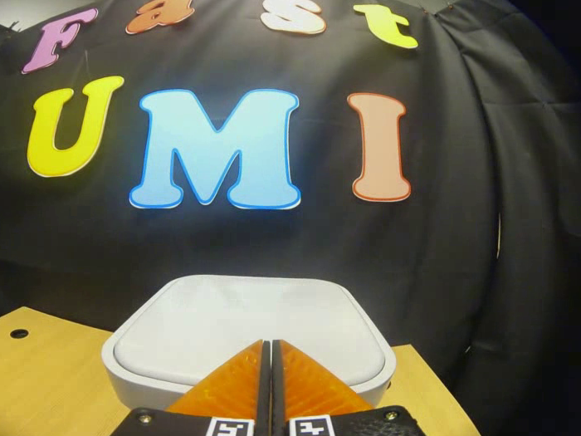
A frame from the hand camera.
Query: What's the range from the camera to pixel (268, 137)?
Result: It's 0.608m away.
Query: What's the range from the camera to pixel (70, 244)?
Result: It's 0.544m away.
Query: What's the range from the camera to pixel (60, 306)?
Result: It's 0.528m away.
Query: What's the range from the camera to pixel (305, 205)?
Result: It's 0.628m away.
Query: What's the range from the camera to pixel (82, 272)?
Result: It's 0.552m away.
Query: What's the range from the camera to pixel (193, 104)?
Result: It's 0.577m away.
